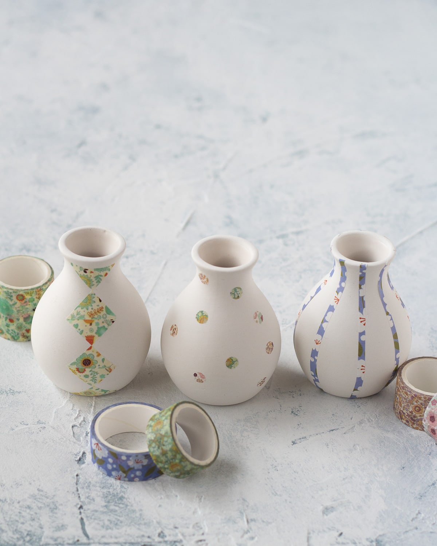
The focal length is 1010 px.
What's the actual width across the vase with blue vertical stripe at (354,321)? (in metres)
The vase with blue vertical stripe at (354,321): about 0.061 m.
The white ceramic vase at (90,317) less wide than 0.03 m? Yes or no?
no
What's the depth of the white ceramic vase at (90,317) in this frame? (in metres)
That's 0.538 m.
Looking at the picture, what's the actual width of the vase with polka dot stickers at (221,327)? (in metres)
I'd put it at 0.061 m.
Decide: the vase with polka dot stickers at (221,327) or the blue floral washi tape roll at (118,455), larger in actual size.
That's the vase with polka dot stickers.
